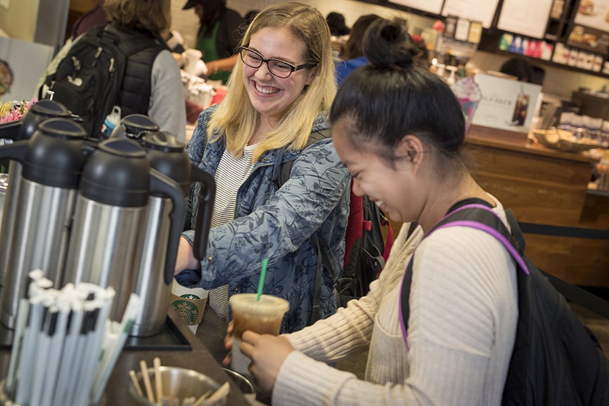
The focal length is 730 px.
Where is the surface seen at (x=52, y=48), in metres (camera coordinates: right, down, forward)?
(-1.64, -1.00, 4.75)

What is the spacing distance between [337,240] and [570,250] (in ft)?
15.4

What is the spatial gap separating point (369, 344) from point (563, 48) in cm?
662

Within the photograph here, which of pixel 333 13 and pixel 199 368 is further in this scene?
pixel 333 13

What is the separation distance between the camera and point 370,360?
150 cm

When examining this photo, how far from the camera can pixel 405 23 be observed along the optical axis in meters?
1.67

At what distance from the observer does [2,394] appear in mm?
972

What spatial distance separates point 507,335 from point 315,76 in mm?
1037

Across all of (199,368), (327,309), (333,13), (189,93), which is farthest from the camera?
(333,13)

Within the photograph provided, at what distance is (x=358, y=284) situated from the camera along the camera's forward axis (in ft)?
7.94

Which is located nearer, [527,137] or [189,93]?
[189,93]

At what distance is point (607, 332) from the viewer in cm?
553

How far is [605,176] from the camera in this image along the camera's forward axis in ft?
20.7

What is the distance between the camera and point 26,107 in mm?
2117

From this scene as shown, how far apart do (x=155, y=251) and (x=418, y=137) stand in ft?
1.73

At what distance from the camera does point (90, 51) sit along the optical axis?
360cm

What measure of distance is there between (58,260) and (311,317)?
2.99ft

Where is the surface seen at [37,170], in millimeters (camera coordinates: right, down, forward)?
(-432, -53, 1184)

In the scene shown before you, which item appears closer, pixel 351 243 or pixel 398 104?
pixel 398 104

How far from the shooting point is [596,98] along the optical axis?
7.71m

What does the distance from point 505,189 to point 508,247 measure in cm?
458

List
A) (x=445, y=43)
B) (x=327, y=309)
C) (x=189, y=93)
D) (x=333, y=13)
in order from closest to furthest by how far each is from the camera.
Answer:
1. (x=327, y=309)
2. (x=189, y=93)
3. (x=333, y=13)
4. (x=445, y=43)

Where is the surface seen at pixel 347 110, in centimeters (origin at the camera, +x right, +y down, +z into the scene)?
(9, -18, 143)
